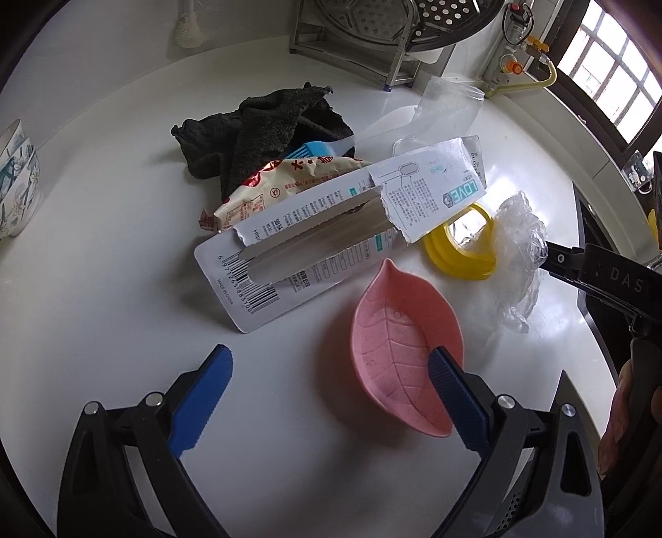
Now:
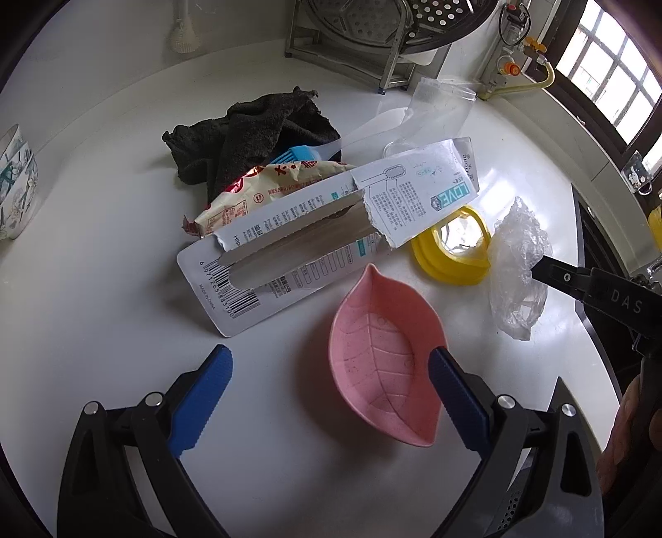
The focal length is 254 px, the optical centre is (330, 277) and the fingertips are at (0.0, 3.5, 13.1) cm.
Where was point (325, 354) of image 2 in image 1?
[348, 346]
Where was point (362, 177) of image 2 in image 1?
[379, 174]
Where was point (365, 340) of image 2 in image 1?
[382, 333]
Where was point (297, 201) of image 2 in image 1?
[316, 196]
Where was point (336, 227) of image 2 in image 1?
[353, 222]
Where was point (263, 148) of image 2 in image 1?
[279, 143]
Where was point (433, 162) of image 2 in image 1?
[444, 160]
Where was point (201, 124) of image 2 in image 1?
[210, 118]
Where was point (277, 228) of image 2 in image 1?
[297, 223]
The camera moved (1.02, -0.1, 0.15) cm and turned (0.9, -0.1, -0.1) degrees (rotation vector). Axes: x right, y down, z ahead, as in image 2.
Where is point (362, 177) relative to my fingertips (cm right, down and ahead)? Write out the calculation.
Match in image 1: (379, 174)
Lens distortion: too large to triangulate
Depth ≈ 13.8 cm
Right of the camera ≈ 1.9 cm
Down from the camera ≈ -5.7 cm
From the fingertips = (right, down, depth) − fingertips = (1.9, -5.7, 13.8) − (0.0, 3.5, 13.1) = (1.9, -9.2, 0.7) cm
Between the fingers? no
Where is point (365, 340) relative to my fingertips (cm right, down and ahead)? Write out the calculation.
Match in image 1: (382, 333)
Lens distortion: small
Corrected for the turn = (382, 333) rotated by (-0.9, 0.1, 0.1) degrees = (383, 337)
Disparity in x = 383 − 365 = 18 px
Pixels from centre = 383 − 330 = 53 px
Depth = (focal length × move right − pixels from centre × move ahead) / disparity = (254 × 1.02 − 53 × 0.15) / 18 = (259.08 − 7.95) / 18 = 251.13 / 18 = 14.0 cm
Right of the camera ≈ 1.9 cm
Down from the camera ≈ 3.6 cm
From the fingertips = (right, down, depth) − fingertips = (1.9, 3.6, 14.0) − (0.0, 3.5, 13.1) = (1.9, 0.1, 0.9) cm
Between the fingers? maybe
